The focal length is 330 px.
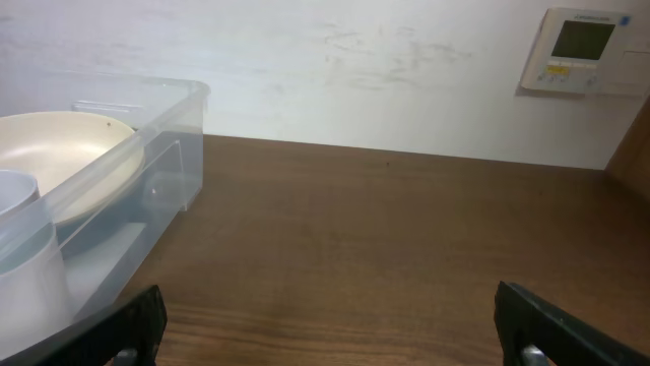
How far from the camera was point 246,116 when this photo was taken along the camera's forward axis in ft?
1.95

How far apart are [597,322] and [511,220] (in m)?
0.16

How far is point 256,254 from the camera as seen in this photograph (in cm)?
35.1

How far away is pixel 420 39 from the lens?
0.52 m

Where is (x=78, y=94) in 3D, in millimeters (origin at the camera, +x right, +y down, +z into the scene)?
(-312, -112, 418)

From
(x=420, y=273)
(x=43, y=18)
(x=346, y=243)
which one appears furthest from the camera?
(x=43, y=18)

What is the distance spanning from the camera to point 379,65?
545 millimetres

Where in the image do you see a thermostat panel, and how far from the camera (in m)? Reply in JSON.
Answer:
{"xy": [578, 50], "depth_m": 0.513}

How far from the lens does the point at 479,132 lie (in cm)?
59.7

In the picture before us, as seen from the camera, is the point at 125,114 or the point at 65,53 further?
the point at 65,53

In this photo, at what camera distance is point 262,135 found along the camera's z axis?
2.011 ft

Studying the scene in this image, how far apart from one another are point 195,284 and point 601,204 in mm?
600

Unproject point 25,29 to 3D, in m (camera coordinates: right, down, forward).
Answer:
(-0.481, -0.246, 0.531)

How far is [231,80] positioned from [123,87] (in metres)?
0.19

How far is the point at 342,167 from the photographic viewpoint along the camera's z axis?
54.6cm

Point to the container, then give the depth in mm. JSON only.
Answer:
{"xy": [167, 153], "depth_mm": 325}

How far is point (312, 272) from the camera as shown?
334 millimetres

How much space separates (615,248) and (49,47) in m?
0.89

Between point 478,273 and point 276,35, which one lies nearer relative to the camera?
point 478,273
